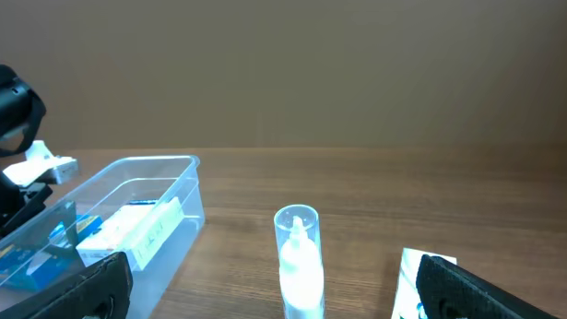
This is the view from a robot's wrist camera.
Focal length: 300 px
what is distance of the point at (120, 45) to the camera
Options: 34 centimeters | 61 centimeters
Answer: 61 centimeters
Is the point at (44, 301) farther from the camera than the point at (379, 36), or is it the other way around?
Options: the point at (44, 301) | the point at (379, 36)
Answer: the point at (379, 36)
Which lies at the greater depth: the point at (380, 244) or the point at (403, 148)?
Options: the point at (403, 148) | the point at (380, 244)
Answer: the point at (403, 148)
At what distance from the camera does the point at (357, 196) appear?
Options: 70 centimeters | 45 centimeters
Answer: 45 centimeters
